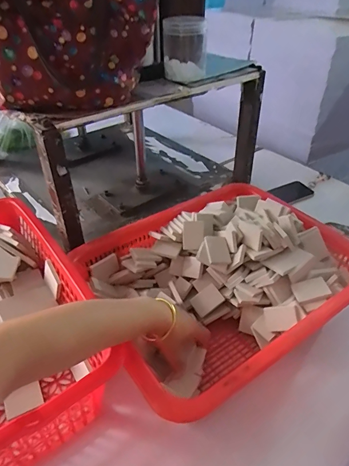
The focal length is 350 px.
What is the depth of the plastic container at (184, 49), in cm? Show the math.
Edge pixels: (185, 15), (185, 83)
Physical span ≈ 12.8 cm
Apparent span = 83 - 15 = 68 px
Depth = focal length * physical span / apparent span = 350 * 12.8 / 68 = 65.9 cm
